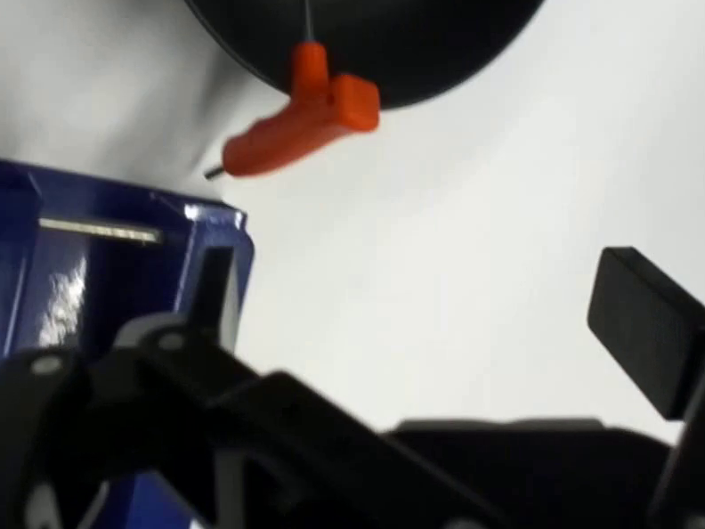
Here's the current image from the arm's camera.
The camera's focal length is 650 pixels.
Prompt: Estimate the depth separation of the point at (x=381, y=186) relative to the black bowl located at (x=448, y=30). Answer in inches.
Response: Approximately 2.0 inches

